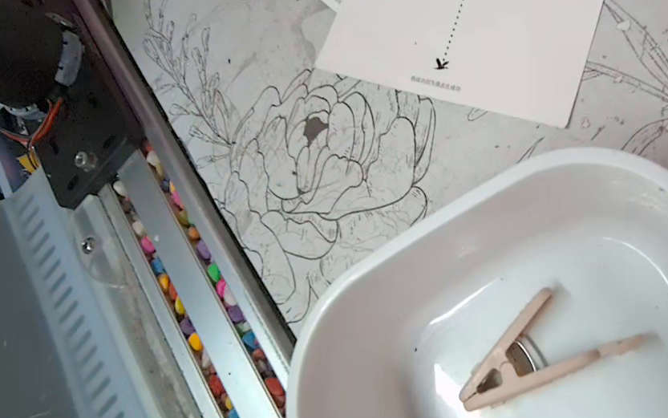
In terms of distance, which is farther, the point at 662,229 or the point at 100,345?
the point at 100,345

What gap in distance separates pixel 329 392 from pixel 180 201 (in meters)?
0.19

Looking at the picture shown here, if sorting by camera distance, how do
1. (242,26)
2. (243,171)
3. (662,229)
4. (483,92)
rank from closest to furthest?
(662,229) < (483,92) < (243,171) < (242,26)

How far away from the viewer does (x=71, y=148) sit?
1.327 ft

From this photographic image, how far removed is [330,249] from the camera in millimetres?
293

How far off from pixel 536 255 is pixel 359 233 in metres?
0.10

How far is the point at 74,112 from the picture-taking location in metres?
0.41

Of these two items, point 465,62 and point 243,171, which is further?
point 243,171

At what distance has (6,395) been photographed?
40.1 cm

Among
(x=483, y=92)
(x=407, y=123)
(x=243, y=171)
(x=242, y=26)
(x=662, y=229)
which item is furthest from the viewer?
(x=242, y=26)

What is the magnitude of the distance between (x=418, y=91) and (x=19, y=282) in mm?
298

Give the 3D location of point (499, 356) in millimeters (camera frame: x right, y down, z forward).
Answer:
(71, 59, 222)

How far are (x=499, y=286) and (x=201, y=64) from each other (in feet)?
0.78

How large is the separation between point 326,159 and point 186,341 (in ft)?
0.41

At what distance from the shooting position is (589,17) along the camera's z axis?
0.782 feet

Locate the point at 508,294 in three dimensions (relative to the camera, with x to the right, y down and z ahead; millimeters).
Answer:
(78, 36, 231)

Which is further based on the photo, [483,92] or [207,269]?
[207,269]

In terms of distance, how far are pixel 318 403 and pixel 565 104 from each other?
163 millimetres

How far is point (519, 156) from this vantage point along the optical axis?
245 mm

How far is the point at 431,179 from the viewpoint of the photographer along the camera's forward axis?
0.881 ft

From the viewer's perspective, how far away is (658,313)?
19.5 centimetres

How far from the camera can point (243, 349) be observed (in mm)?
312

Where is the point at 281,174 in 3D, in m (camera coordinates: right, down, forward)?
(-0.026, -0.018, 0.321)
